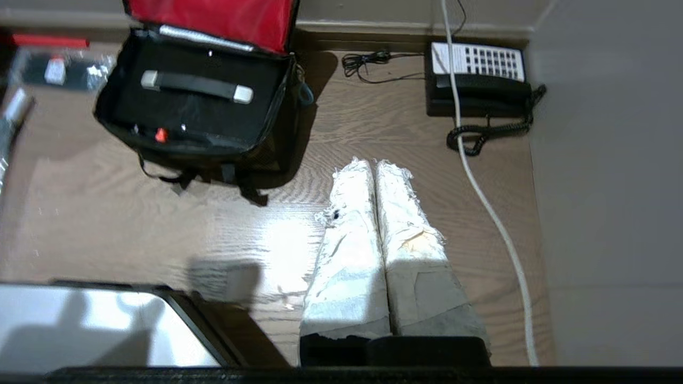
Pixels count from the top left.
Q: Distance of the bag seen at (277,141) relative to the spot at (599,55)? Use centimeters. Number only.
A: 54
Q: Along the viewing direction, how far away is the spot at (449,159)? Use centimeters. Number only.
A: 72
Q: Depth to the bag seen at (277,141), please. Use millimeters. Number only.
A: 606
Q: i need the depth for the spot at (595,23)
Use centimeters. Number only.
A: 53
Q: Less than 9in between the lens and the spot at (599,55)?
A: No.
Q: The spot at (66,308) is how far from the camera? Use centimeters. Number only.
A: 40
